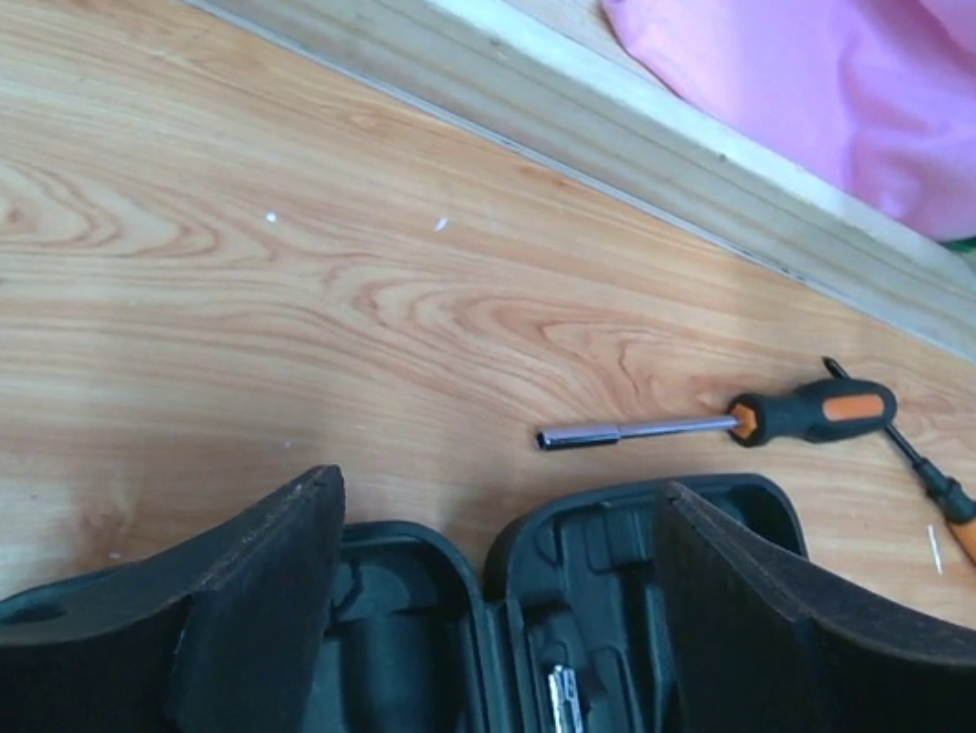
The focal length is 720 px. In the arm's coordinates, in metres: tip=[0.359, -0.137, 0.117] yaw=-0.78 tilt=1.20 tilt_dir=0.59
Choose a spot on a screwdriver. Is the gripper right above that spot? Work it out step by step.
Screwdriver: at (830, 410)
Spot straight below the gripper: (385, 521)
Gap right in the image ≈ 0.210 m
Gap up in the image ≈ 0.067 m
Image right, in the arm's axes = (cos(yaw), sin(yaw)) = (cos(-0.78), sin(-0.78)) = (0.711, -0.703)
Image up, in the arm's axes = (-sin(yaw), cos(yaw)) = (0.703, 0.711)
Move = gap right × image right + gap up × image up = 0.210 × (0.711, -0.703) + 0.067 × (0.703, 0.711) = (0.196, -0.100) m
Goal = tip + move = (0.359, -0.137) + (0.196, -0.100) = (0.555, -0.237) m
Length of the move = √(0.196² + (-0.100)²) = 0.220 m
Lined up (within 0.02 m)? 0.220 ≥ 0.02, so no
